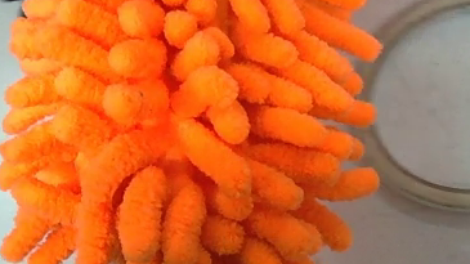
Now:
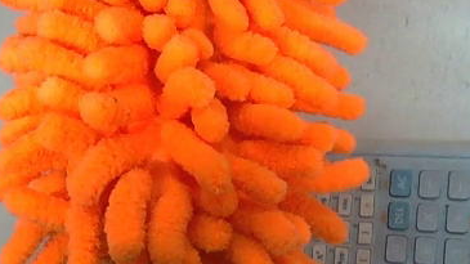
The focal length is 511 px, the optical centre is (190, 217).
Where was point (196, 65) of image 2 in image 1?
moved
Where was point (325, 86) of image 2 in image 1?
moved
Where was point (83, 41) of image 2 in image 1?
moved
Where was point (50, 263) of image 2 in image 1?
moved
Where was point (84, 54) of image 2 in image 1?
moved
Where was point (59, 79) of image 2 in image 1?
moved
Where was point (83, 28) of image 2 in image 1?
moved
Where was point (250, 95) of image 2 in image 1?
moved
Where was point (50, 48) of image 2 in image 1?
moved
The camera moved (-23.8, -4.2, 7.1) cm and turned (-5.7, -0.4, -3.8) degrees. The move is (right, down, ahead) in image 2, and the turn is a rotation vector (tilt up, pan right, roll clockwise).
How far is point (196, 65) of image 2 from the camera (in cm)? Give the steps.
Match in image 1: it moved, so can't triangulate
Estimated depth ≈ 10.8 cm
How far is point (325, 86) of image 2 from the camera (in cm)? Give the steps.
Match in image 1: it moved, so can't triangulate
Estimated depth ≈ 11.6 cm
